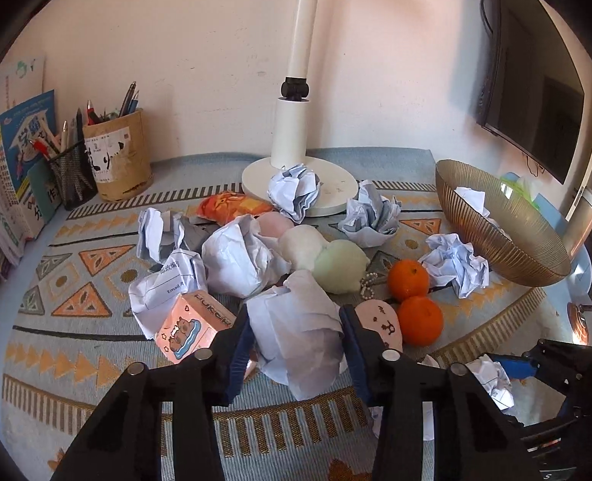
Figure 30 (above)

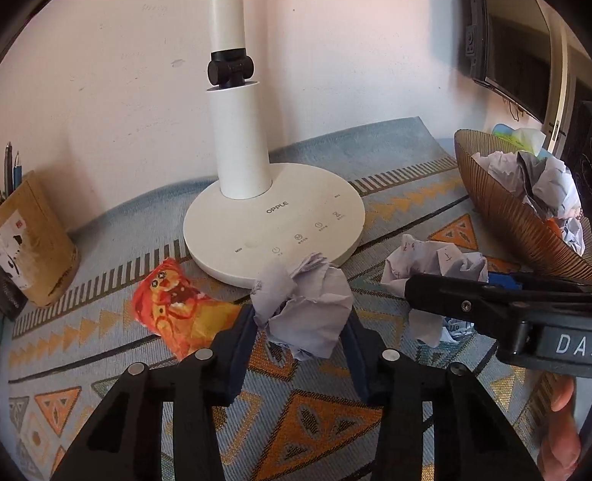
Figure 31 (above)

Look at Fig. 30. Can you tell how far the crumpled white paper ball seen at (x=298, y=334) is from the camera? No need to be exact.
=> 9 cm from the camera.
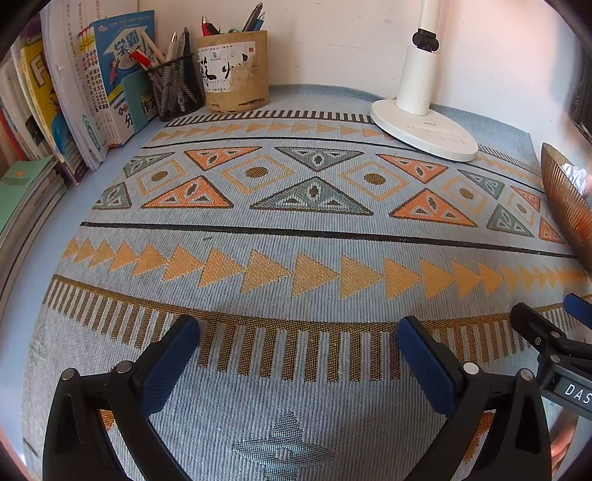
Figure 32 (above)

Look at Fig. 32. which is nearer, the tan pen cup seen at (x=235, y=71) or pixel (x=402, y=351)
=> Pixel (x=402, y=351), by the look of it.
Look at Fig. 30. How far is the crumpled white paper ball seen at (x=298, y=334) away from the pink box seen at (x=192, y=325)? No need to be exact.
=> It comes to 6 cm.
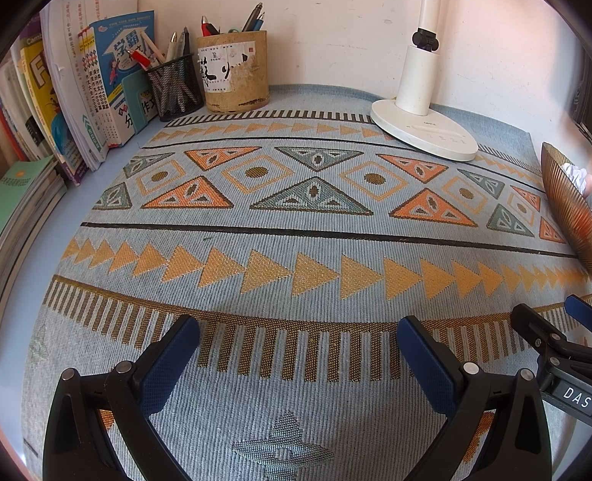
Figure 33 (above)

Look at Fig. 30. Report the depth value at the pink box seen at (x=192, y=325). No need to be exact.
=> Roughly 11 cm from the viewpoint.
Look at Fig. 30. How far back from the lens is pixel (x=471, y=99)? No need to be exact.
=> 36 cm or so.
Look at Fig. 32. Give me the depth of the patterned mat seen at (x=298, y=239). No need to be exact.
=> 15 cm from the camera.
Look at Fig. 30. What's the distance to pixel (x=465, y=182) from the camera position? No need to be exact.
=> Estimated at 33 cm.
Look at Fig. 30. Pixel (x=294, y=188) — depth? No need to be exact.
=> It's 20 cm away.
